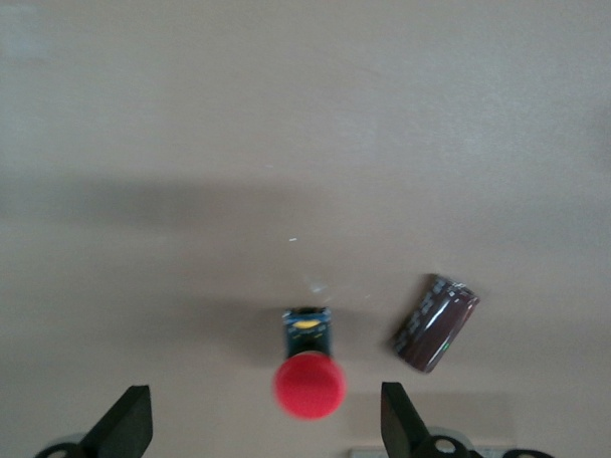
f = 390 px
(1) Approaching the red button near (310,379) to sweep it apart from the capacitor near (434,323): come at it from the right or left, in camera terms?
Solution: right
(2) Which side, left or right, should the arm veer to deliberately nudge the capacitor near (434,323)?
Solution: right
